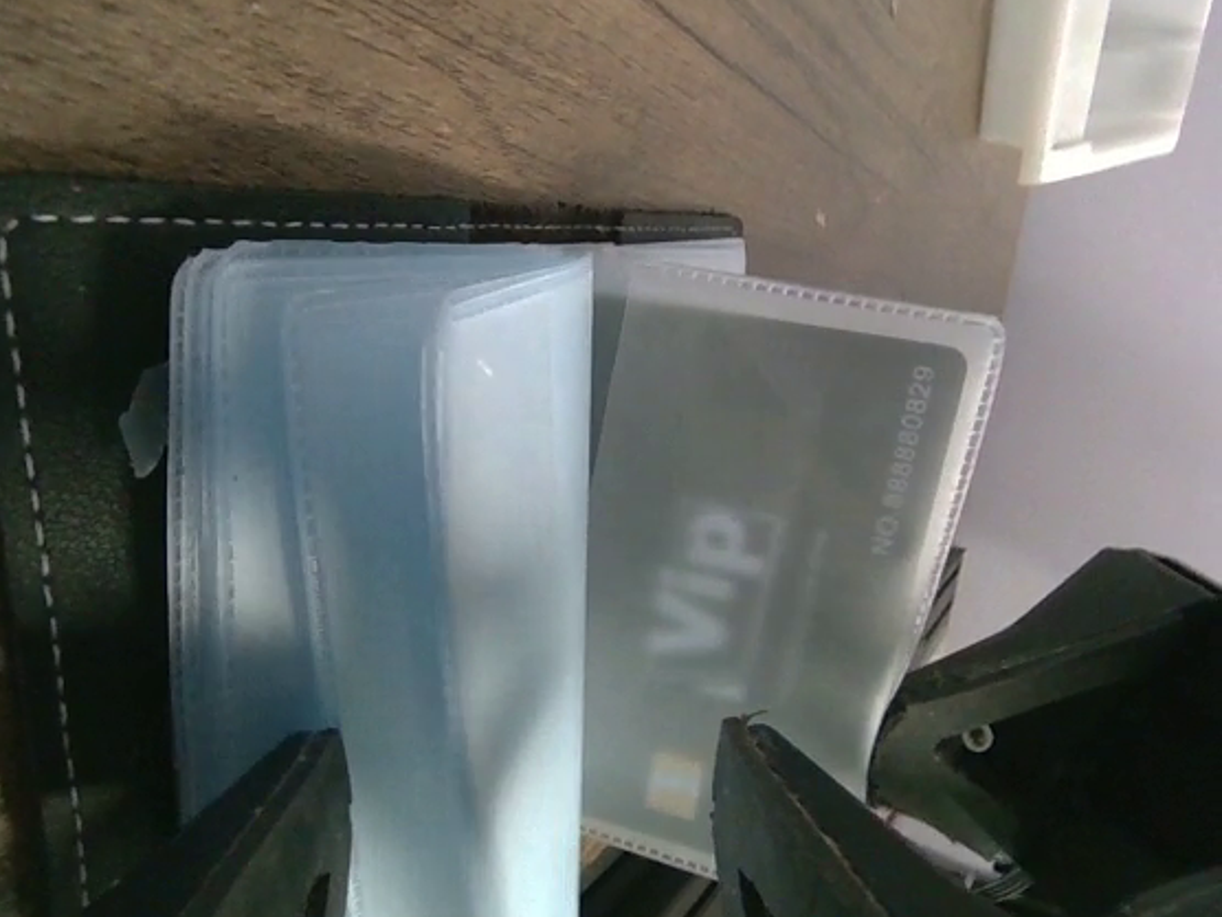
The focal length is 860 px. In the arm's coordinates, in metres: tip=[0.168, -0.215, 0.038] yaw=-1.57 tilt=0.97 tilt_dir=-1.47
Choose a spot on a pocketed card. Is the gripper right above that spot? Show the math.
Pocketed card: at (790, 445)
Spot straight below the gripper: (515, 770)
Error right in the picture ≈ 0.048 m
Error up in the picture ≈ 0.027 m
Picture right, in the arm's axes = (cos(yaw), sin(yaw)) = (cos(-1.57), sin(-1.57)) = (0.001, -1.000)
Picture up, in the arm's axes = (-sin(yaw), cos(yaw)) = (1.000, 0.001)
Move = error right × picture right + error up × picture up = 0.048 × (0.001, -1.000) + 0.027 × (1.000, 0.001) = (0.027, -0.048) m
New position = tip + move = (0.168, -0.215) + (0.027, -0.048) = (0.195, -0.263) m
Distance to move = √(0.027² + (-0.048)²) = 0.055 m
Lined up (within 0.02 m)? 0.055 ≥ 0.02, so no
